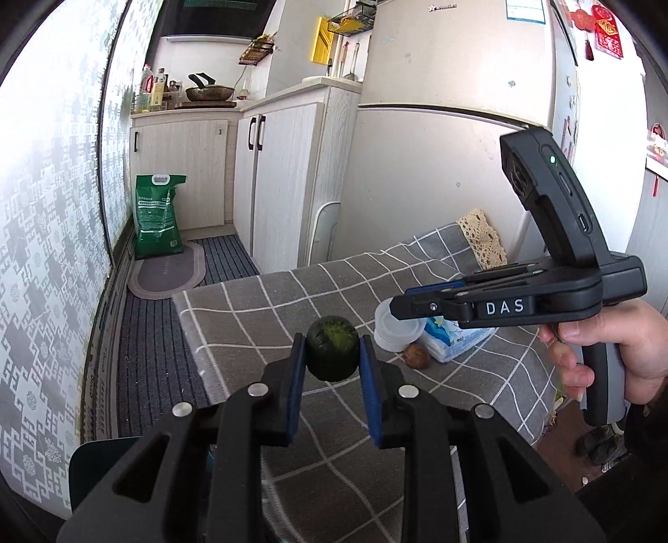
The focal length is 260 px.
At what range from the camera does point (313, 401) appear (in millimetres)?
127

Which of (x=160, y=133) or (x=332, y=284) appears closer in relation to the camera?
(x=332, y=284)

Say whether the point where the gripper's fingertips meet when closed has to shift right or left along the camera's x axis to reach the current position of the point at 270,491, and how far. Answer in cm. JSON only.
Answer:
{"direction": "left", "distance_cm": 2.3}

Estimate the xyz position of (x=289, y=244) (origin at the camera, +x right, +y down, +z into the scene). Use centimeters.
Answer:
(-11.7, -9.1, 70.6)

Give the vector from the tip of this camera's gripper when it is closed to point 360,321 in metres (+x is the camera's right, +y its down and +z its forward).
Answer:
(0.025, 0.003, 0.081)

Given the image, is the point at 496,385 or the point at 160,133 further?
the point at 160,133

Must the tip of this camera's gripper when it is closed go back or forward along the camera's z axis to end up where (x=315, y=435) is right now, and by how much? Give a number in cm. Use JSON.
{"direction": "back", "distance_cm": 2.4}

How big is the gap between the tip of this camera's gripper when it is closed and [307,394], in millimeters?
33

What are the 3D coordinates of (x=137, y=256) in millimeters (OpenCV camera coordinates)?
(-961, -99, 1007)

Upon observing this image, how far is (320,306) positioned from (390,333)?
63 mm

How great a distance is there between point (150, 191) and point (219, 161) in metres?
0.39

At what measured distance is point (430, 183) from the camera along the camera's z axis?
1.188 feet

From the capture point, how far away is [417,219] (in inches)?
15.72

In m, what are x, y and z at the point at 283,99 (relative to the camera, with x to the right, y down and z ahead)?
(-0.150, -0.556, 0.656)

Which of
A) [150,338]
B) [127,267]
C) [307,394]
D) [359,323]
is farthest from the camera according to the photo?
[127,267]

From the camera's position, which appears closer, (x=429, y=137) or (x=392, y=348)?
(x=392, y=348)

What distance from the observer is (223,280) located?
1.01 metres

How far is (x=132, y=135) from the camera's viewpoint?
0.81 metres

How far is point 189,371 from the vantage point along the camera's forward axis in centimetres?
60.0

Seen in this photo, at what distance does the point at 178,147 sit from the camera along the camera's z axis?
3.249 feet

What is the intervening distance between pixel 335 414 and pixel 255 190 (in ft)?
3.10

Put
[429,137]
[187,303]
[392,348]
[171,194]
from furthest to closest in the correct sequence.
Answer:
[171,194], [429,137], [392,348], [187,303]

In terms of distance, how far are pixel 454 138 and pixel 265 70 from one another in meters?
1.35

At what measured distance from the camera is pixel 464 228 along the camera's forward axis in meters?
0.30

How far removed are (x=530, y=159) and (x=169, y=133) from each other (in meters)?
1.38

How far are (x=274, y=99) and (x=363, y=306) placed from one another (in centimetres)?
79.7

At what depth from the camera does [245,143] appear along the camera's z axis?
0.97 meters
